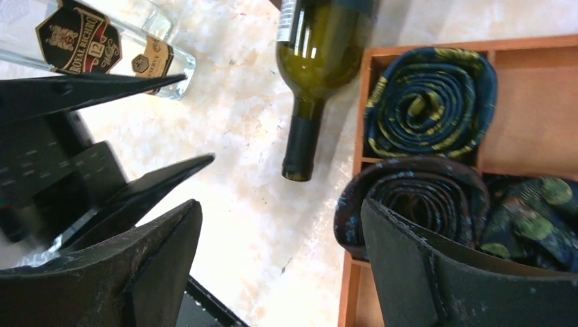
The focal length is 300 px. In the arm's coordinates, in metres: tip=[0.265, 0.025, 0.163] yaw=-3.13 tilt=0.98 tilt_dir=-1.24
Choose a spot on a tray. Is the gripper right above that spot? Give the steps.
Tray: pixel (526, 148)
Where the gripper would land: (348, 192)
Offset right in the picture ≈ 0.141 m
Offset up in the picture ≈ 0.038 m
Picture right, in the arm's axes = (cos(yaw), sin(yaw)) = (cos(-3.13), sin(-3.13)) = (-1.000, -0.012)
Picture up, in the arm's axes = (-sin(yaw), cos(yaw)) = (0.012, -1.000)
Move = offset right · picture right + offset up · picture up = 0.141 · (-1.000, -0.012) + 0.038 · (0.012, -1.000) = (-0.141, -0.040) m
New position = tip + move = (0.265, 0.025) + (-0.141, -0.040) = (0.124, -0.015) m
Distance to move = √((-0.141)² + (-0.040)²) = 0.147 m
Lined up (within 0.02 m)? 0.147 ≥ 0.02, so no
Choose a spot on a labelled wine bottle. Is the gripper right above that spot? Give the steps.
Labelled wine bottle: pixel (324, 25)
Where the gripper would land: (348, 192)
Offset right in the picture ≈ 0.001 m
Offset up in the picture ≈ 0.126 m
Picture right, in the arm's axes = (cos(yaw), sin(yaw)) = (cos(-3.13), sin(-3.13)) = (-1.000, -0.012)
Picture up, in the arm's axes = (-sin(yaw), cos(yaw)) = (0.012, -1.000)
Move = offset right · picture right + offset up · picture up = 0.001 · (-1.000, -0.012) + 0.126 · (0.012, -1.000) = (0.001, -0.126) m
New position = tip + move = (0.265, 0.025) + (0.001, -0.126) = (0.266, -0.101) m
Distance to move = √(0.001² + (-0.126)²) = 0.126 m
Lined up (within 0.02 m)? 0.126 ≥ 0.02, so no
